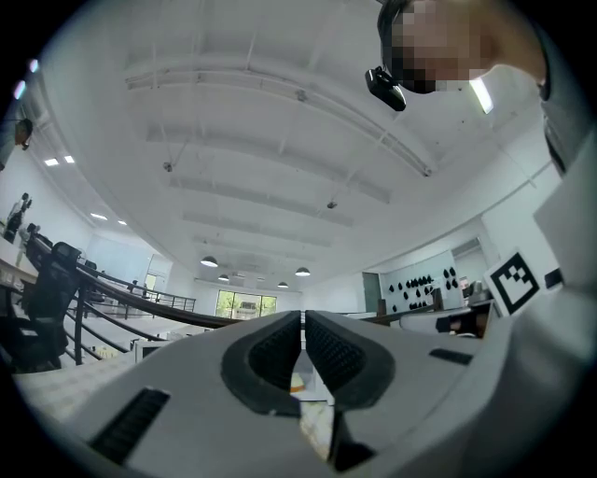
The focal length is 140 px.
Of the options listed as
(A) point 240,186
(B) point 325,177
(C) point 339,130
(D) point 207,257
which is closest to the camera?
(C) point 339,130

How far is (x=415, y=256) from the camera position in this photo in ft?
11.326

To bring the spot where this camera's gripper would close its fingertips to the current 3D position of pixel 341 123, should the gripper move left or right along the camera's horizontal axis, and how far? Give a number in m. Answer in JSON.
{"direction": "right", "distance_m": 0.651}

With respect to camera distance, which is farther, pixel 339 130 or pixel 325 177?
pixel 325 177

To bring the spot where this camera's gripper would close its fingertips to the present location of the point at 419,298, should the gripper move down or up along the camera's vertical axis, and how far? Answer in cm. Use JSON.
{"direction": "down", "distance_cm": 181.1}

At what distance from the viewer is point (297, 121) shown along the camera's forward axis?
182.8 cm

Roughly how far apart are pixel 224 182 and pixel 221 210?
1193 millimetres

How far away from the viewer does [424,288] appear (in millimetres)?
3348

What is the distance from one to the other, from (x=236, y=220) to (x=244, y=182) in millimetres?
1758

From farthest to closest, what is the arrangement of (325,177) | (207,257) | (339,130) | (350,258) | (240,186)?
1. (350,258)
2. (207,257)
3. (240,186)
4. (325,177)
5. (339,130)

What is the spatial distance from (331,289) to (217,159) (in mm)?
5644

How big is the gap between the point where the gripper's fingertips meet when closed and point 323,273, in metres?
6.028

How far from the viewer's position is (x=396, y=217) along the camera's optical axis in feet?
10.074

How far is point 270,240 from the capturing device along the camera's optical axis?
521.7 centimetres

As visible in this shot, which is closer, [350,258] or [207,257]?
[207,257]

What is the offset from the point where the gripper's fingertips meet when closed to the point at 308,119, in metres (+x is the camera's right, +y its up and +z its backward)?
(0.127, 1.882, -1.678)

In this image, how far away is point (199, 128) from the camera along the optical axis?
69.80 inches

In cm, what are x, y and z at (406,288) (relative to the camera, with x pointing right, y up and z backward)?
(358.7, -169.3, -392.9)

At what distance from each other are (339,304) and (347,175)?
4367mm

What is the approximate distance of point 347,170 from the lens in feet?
8.642

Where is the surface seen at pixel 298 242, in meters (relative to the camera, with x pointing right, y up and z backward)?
(-0.020, -0.134, -5.255)

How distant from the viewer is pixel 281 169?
272.8cm

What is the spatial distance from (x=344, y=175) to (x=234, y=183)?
2518 mm

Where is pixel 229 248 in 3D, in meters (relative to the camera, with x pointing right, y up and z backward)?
(-2.830, -0.412, -5.384)

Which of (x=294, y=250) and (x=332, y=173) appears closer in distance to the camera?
(x=332, y=173)

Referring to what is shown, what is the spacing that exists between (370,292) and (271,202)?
14.094 feet

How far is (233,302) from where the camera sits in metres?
5.886
